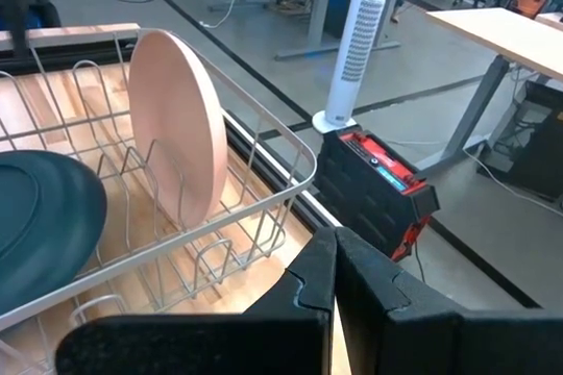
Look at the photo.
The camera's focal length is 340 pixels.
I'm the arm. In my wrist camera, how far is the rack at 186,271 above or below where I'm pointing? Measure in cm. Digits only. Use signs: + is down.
+15

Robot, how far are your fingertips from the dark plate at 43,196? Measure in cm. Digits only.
30

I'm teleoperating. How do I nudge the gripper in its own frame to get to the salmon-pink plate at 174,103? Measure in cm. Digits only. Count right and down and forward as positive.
[-14, -1, +24]

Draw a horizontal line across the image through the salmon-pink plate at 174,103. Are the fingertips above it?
no

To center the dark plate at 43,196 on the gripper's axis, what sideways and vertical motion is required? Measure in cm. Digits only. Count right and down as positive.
[-24, +5]

